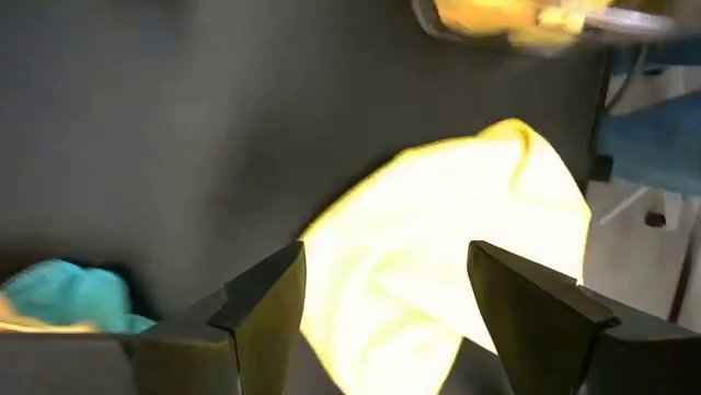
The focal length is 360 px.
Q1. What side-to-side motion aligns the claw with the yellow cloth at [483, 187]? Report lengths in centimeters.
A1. Right by 9 cm.

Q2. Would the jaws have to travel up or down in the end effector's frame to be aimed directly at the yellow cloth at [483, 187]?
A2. Down.

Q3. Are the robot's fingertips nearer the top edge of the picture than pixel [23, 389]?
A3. Yes.

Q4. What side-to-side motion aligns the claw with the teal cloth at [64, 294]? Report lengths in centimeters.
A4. Left by 18 cm.

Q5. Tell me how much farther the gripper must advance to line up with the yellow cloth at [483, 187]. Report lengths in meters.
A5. 0.16 m.

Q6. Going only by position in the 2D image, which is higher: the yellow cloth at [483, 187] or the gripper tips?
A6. The yellow cloth at [483, 187].

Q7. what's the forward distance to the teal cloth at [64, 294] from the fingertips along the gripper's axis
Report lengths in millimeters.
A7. 78 mm.

